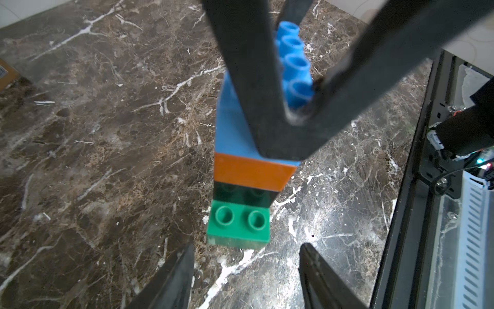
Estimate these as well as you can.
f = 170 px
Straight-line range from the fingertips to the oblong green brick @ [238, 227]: 0.019 m.
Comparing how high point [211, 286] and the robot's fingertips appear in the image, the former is lower.
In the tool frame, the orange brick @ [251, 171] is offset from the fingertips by 0.003 m to the right, 0.051 m up and 0.004 m back.
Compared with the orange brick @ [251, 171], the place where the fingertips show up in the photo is lower.
